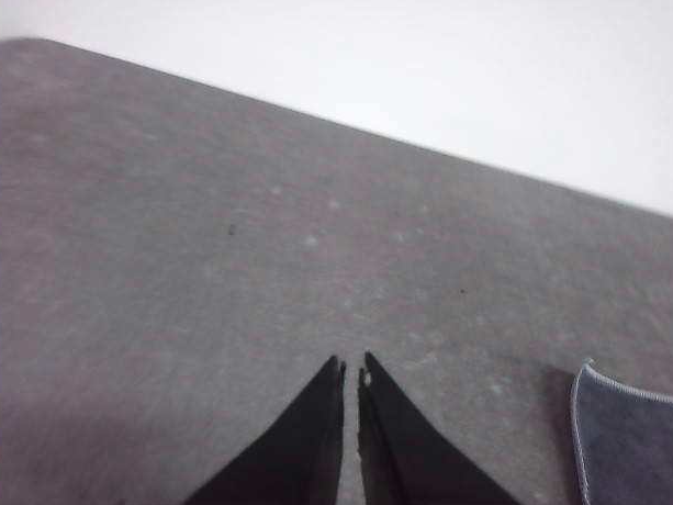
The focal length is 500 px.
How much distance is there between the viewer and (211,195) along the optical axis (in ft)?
1.68

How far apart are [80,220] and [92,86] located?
246 mm

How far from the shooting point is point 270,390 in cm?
36.6

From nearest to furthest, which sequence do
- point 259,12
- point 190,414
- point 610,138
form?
point 190,414 < point 259,12 < point 610,138

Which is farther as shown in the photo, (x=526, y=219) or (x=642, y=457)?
(x=526, y=219)

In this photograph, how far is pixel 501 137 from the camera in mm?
713

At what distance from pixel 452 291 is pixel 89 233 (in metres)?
0.34

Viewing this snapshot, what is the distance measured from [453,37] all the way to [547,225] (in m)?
0.27

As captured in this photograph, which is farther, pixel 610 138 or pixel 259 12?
pixel 610 138

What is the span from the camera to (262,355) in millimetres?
387

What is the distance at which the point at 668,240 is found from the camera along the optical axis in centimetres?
71.1

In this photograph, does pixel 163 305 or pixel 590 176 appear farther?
pixel 590 176

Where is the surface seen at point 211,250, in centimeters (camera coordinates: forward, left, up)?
(45.4, 11.3, 0.1)

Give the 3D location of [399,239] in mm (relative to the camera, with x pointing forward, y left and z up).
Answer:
(543, -68, 14)

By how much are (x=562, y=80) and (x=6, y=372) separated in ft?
2.23

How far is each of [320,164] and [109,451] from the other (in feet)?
1.31

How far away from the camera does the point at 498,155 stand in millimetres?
730

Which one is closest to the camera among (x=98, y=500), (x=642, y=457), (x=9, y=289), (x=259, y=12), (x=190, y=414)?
(x=98, y=500)

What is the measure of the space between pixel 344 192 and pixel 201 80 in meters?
0.27

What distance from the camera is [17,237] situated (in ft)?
1.34

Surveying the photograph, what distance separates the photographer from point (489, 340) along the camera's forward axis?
463 mm

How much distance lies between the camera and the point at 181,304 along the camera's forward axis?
40.2 cm

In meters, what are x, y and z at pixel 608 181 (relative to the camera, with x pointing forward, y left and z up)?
(0.749, -0.413, 0.107)
